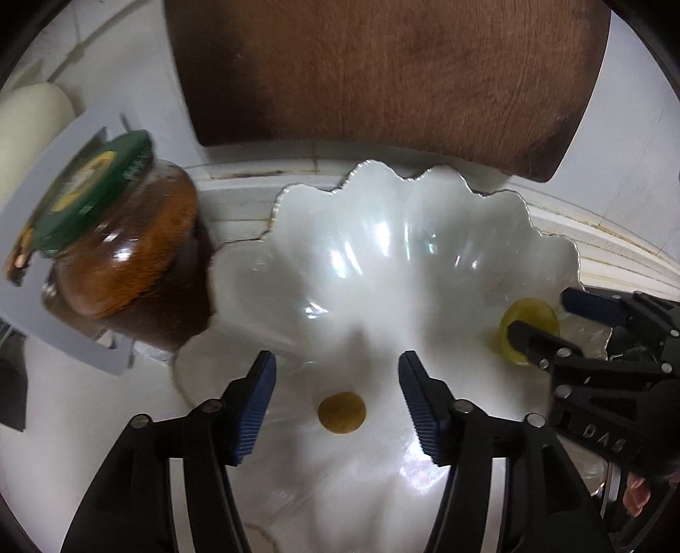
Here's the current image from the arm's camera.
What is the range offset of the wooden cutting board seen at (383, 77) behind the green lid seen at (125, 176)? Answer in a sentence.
In this image, the wooden cutting board seen at (383, 77) is behind the green lid seen at (125, 176) by roughly 0.036 metres.
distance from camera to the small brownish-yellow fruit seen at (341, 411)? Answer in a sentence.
From the lens, the small brownish-yellow fruit seen at (341, 411) is about 0.143 metres away.
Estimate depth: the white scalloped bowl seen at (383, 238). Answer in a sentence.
The white scalloped bowl seen at (383, 238) has a depth from the camera of 0.193 metres.
